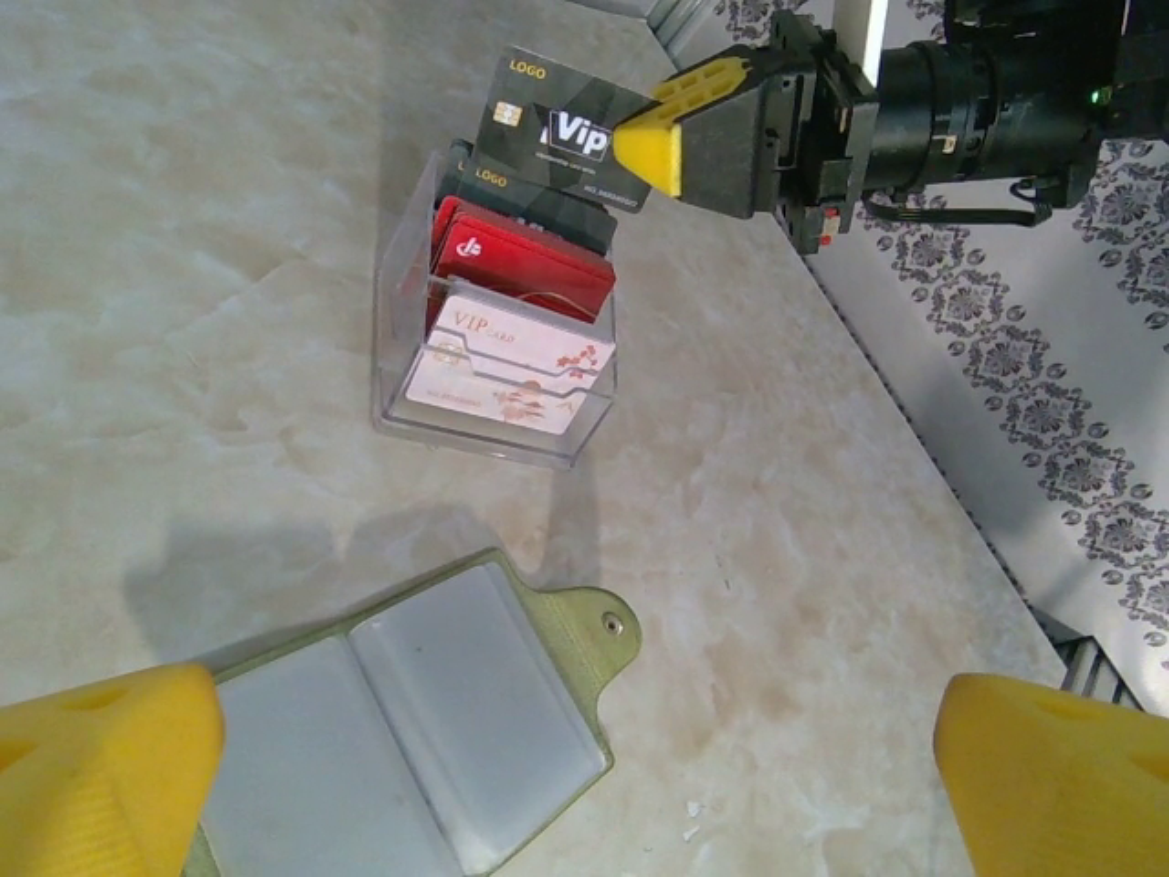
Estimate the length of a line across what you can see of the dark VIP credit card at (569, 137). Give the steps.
Actual size ≈ 5.3 cm
Edges: (553, 189), (590, 75)
Size in pixels = sqrt((590 - 553)^2 + (189 - 75)^2) = 120 px
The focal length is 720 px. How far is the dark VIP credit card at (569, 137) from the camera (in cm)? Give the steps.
Distance = focal length * actual size / size in pixels = 720 * 5.3 / 120 = 31.8 cm
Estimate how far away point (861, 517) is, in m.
0.51
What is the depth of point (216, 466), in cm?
26.8
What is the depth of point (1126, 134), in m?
0.27
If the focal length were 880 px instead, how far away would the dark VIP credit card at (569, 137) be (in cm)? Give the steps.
Distance = focal length * actual size / size in pixels = 880 * 5.3 / 120 = 38.9 cm
